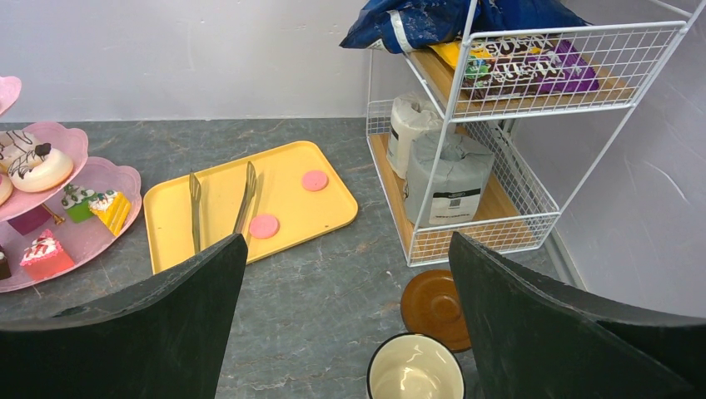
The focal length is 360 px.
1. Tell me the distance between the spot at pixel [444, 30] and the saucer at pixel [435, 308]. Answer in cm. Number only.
32.6
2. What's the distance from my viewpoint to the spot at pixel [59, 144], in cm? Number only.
50.1
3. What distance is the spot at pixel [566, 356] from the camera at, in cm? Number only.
7.0
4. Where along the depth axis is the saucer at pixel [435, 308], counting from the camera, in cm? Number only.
45.3
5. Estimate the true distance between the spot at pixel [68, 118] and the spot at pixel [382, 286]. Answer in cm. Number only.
75.9
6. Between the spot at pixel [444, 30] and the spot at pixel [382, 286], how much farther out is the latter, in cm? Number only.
11.0
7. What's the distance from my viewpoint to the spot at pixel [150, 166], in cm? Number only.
65.4
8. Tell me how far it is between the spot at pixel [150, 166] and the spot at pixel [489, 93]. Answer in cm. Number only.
59.5
